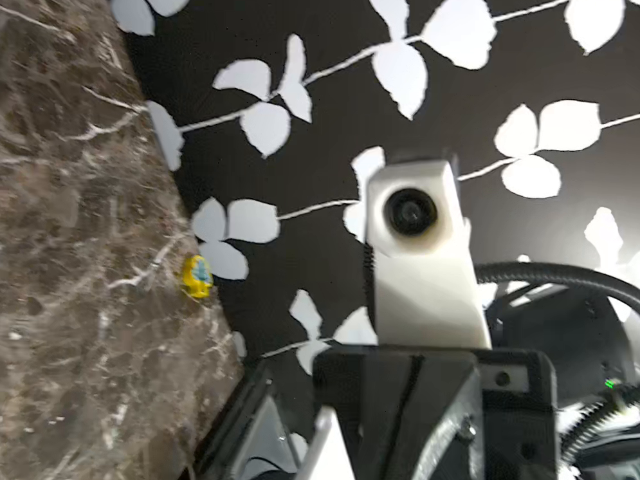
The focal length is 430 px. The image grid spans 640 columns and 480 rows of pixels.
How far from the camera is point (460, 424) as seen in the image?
14.3cm

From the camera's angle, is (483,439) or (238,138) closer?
(483,439)

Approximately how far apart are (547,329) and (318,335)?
576 mm

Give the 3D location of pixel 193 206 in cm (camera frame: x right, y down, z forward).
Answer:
(-20.9, -5.3, 76.6)

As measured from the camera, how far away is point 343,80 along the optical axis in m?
0.665

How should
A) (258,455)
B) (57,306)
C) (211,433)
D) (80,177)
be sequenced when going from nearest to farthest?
(57,306)
(80,177)
(211,433)
(258,455)

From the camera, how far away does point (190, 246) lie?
67.7cm

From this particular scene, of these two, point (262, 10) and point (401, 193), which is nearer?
point (401, 193)

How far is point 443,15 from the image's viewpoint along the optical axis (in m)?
0.613

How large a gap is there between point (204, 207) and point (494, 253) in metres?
0.487

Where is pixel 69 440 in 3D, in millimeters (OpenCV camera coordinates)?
(-221, 168, 414)

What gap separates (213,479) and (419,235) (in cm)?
10.8

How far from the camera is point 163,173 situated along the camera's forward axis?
655 millimetres

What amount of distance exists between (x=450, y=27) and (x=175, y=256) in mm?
499

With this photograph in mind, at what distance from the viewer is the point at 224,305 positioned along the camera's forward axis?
0.803 metres

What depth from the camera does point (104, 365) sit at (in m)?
0.471

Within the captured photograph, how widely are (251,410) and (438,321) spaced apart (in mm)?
603

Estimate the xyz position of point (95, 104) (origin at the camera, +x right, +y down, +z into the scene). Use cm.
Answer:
(-26.6, -15.3, 55.5)

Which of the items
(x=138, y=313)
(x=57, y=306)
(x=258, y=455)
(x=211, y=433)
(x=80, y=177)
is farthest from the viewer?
(x=258, y=455)

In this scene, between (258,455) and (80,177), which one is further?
(258,455)

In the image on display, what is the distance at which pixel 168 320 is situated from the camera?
585 mm

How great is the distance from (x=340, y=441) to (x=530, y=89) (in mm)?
651

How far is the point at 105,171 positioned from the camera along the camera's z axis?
0.545m
